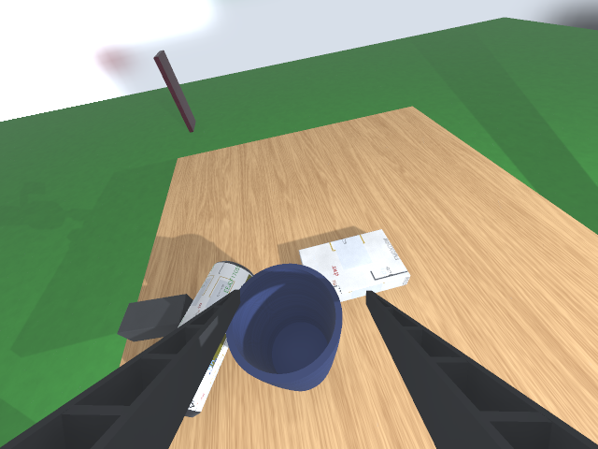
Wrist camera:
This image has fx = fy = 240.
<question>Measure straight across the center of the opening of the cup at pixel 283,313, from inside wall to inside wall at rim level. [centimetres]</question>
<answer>roughly 7 cm</answer>
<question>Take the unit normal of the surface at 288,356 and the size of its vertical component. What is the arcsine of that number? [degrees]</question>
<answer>roughly 90°</answer>
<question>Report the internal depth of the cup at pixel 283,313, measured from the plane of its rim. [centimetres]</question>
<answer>roughly 10 cm</answer>
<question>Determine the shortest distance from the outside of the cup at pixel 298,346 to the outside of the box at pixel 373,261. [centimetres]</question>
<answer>roughly 1 cm</answer>
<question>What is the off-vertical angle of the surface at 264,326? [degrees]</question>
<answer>roughly 5°</answer>
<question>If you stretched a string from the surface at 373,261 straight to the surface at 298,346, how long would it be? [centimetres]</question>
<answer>roughly 12 cm</answer>
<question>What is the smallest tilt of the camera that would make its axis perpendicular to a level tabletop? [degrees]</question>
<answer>roughly 43°</answer>
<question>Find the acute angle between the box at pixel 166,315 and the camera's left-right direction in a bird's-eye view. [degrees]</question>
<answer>roughly 6°</answer>
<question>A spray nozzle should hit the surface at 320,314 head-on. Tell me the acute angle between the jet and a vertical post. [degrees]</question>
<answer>roughly 85°</answer>
